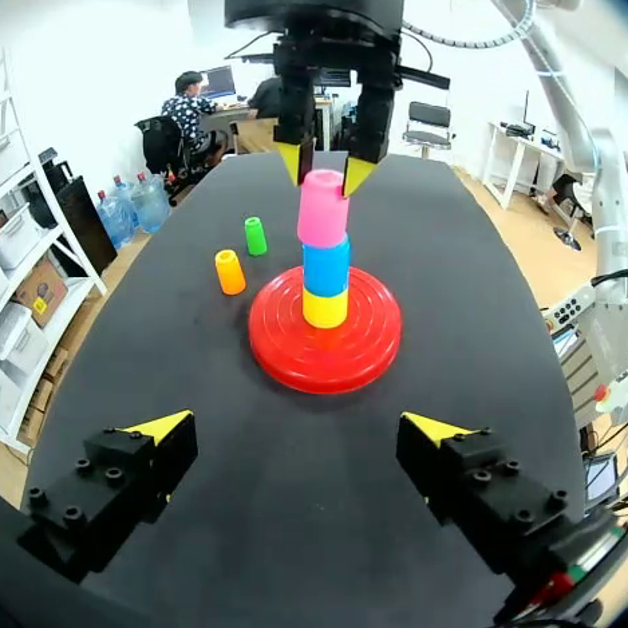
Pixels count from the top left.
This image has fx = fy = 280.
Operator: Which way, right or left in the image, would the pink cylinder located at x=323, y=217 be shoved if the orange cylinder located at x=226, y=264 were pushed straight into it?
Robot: right
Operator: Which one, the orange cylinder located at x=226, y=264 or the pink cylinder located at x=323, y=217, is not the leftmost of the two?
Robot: the pink cylinder
